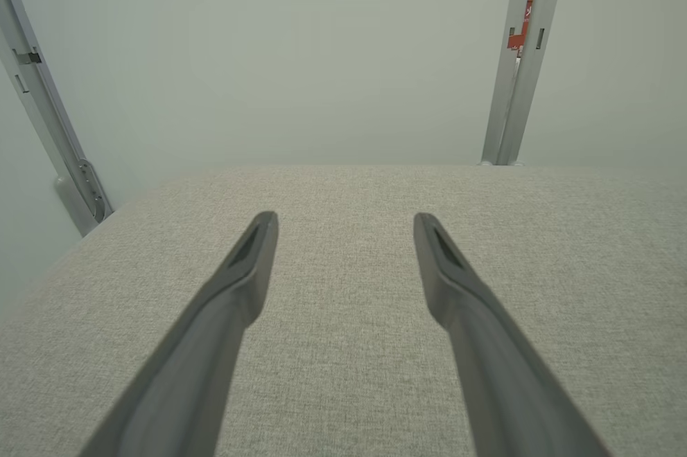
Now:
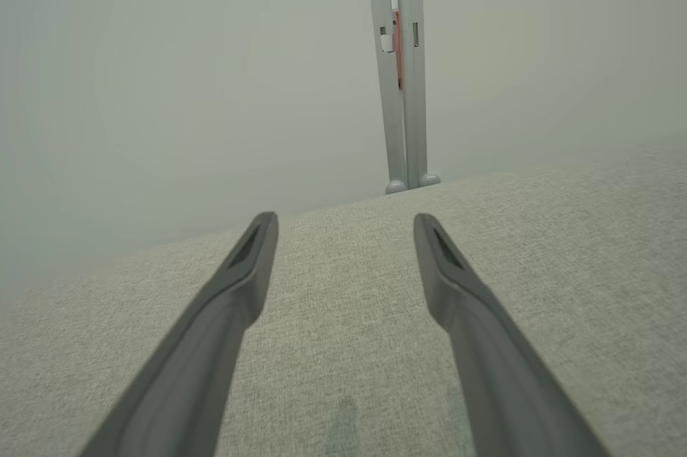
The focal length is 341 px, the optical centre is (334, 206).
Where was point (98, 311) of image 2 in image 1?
[301, 192]
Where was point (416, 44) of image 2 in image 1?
[538, 47]
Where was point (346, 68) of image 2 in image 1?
[470, 57]
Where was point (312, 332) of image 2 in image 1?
[447, 225]
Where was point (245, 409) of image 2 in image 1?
[413, 248]
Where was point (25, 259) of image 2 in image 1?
[179, 160]
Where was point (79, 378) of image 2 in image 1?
[307, 220]
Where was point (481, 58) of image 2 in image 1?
[593, 70]
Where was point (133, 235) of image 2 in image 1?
[263, 160]
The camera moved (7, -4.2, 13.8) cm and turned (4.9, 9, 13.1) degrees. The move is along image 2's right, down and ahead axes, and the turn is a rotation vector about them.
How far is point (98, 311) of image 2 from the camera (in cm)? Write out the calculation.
Same point in image 1: (301, 192)
Lens distortion: small
Without the rotation = (301, 192) rotated by (-4.9, -9, -13.1) degrees = (247, 235)
Parallax in x = 247 - 98 = 149 px
Pixels from centre = 247 - 334 = -87 px
Depth = (focal length · move right - pixels from centre · move ahead) / parallax = (341 · 7 - (-87) · 13.8) / 149 = (2387 - (-1200.6)) / 149 = 3587.6 / 149 = 24.1 cm
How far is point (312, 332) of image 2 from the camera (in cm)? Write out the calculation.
Same point in image 1: (447, 225)
Lens distortion: small
Without the rotation = (447, 225) rotated by (-4.9, -9, -13.1) degrees = (395, 234)
Parallax in y = 234 - 332 = -98 px
Pixels from centre = 234 - 206 = 28 px
Depth = (focal length · move down - pixels from centre · move ahead) / parallax = (341 · (-4.2) - 28 · 13.8) / (-98) = (-1432.2 - 386.4) / (-98) = -1818.6 / (-98) = 18.6 cm
